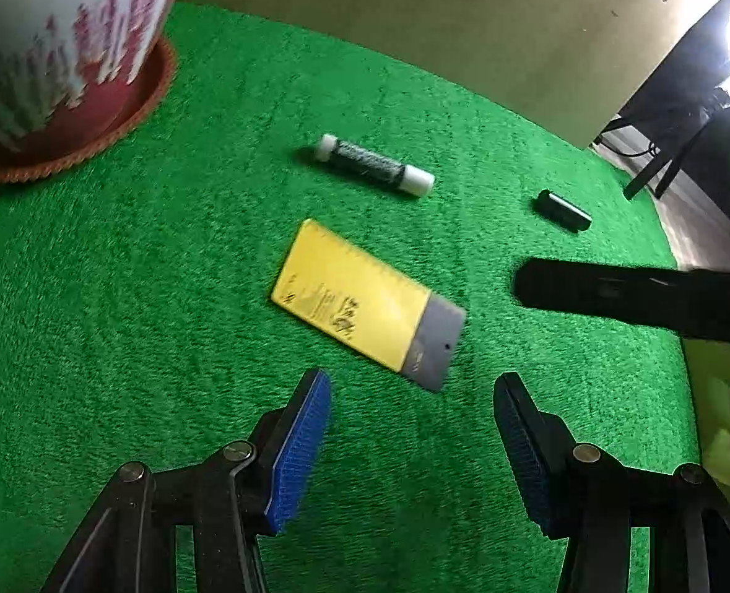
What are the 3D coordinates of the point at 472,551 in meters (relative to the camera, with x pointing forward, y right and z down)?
(0.147, 0.047, 0.124)

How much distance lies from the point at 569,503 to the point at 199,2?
1.272ft

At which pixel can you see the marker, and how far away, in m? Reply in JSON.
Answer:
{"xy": [375, 163], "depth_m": 0.205}

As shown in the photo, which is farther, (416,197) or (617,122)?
(617,122)

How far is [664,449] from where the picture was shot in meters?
0.22

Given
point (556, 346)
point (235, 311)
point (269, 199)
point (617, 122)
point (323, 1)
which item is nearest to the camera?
point (235, 311)

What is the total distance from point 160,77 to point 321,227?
0.14 meters

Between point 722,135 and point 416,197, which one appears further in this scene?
point 722,135

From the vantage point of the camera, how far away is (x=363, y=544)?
0.446 feet

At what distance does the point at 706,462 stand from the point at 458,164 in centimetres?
36.8

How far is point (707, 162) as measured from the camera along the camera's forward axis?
454 mm

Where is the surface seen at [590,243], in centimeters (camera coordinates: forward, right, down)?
(28.1, 19.2, -4.4)

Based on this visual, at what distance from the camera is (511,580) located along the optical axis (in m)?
0.14

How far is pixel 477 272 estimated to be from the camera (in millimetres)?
218

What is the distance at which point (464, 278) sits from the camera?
212 millimetres

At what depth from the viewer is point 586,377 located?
21.8 cm

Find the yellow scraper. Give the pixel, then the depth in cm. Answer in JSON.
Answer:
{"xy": [352, 302], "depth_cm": 17.9}

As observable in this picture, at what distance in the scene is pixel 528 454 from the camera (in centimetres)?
8.0

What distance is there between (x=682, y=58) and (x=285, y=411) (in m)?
0.56
